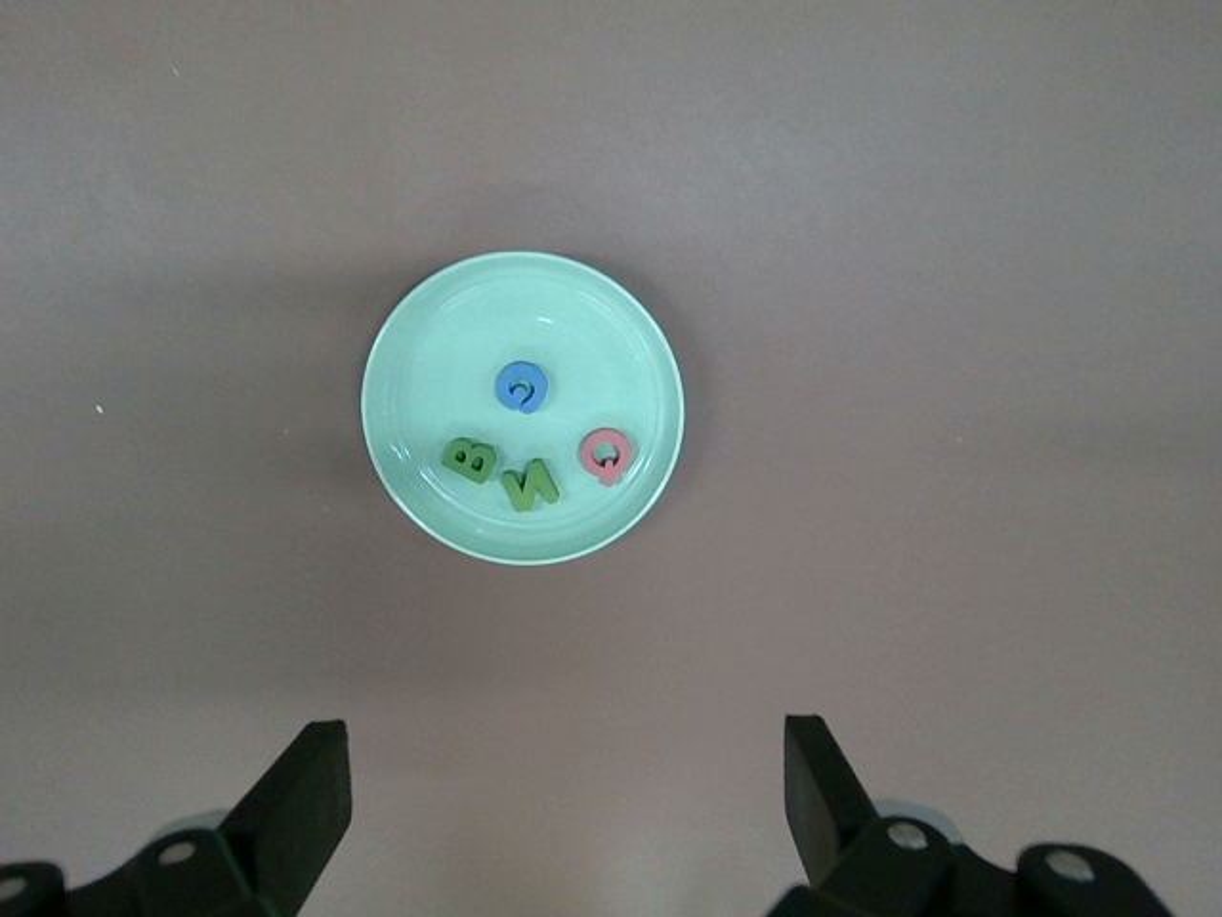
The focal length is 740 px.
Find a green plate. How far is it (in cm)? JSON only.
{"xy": [440, 402], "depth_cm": 47.4}
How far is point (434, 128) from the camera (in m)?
0.43
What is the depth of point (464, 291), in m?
0.45
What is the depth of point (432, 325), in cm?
45.6
